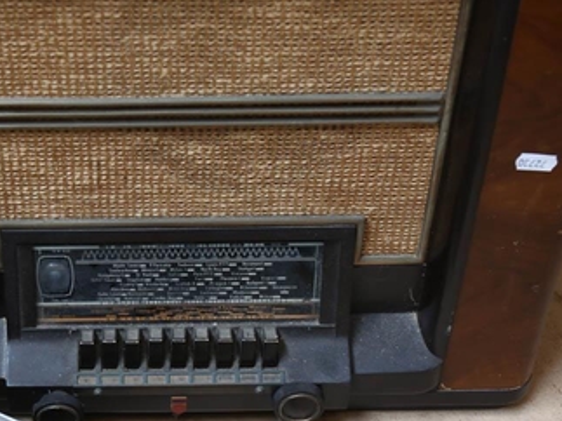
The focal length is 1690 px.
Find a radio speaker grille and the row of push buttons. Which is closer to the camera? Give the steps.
Radio speaker grille: pixel (180, 26), depth ≈ 99.4 cm
Row of push buttons: pixel (180, 348), depth ≈ 110.4 cm
Depths: 99.4 < 110.4
Closer to the camera: radio speaker grille
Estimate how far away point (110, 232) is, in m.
1.074
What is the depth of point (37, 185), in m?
1.059
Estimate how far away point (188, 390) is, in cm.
111.5
